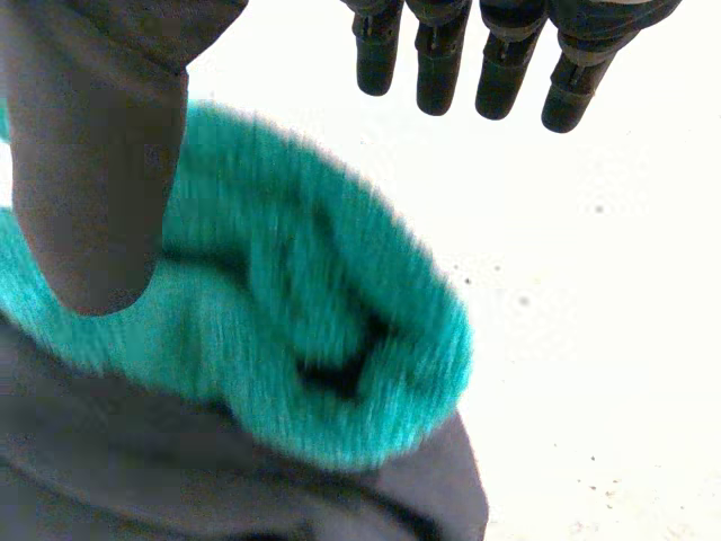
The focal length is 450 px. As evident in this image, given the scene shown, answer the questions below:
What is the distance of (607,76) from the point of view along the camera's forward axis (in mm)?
517

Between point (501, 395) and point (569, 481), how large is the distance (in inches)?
5.67

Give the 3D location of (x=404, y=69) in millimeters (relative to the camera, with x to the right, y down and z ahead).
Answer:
(59, -242, 542)

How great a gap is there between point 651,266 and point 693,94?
0.204m

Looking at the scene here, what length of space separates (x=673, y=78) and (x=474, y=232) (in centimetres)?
28.5

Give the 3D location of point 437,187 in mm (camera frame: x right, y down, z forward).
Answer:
(101, -98, 552)

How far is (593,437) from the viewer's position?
559 mm

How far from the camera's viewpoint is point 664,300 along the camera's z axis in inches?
21.00

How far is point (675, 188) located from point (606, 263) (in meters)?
0.115

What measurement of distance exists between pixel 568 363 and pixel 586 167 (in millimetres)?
242

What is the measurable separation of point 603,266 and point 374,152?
31.3 cm

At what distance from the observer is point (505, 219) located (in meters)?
0.546

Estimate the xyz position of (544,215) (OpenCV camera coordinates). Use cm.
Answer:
(23.0, -6.2, 54.1)

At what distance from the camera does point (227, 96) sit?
571 millimetres

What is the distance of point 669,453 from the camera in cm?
55.0

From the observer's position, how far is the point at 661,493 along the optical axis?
55.6 cm

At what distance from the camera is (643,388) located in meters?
0.546

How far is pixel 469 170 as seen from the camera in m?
0.546
